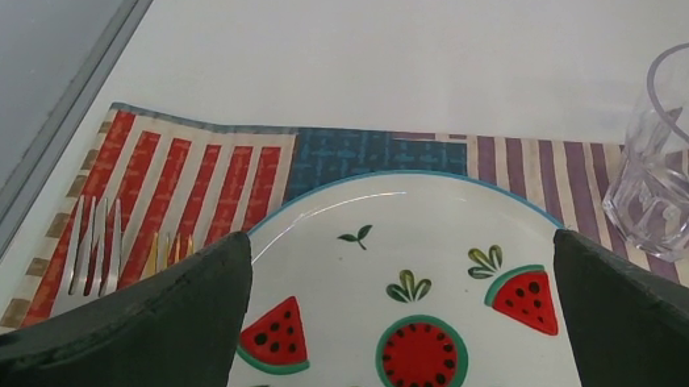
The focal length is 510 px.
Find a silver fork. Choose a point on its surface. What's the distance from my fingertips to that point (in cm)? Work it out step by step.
Where the fingertips would meet: at (401, 245), depth ~ 14.9 cm
Silver fork: at (79, 288), depth ~ 25.1 cm
Ahead = object depth - fingertip depth = 25.1 - 14.9 = 10.2 cm
Right of the fingertips ~ -16.1 cm
Down from the fingertips ~ 3.5 cm
Straight-line distance = sqrt(ahead**2 + right**2 + down**2) = sqrt(10.2**2 + (-16.1)**2 + 3.5**2) = 19.4 cm
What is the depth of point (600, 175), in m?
0.313
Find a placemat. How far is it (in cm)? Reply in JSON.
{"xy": [187, 177], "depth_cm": 30.0}
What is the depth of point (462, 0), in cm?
42.1
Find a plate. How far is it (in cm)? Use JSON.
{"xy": [403, 365], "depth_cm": 23.4}
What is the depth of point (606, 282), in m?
0.112
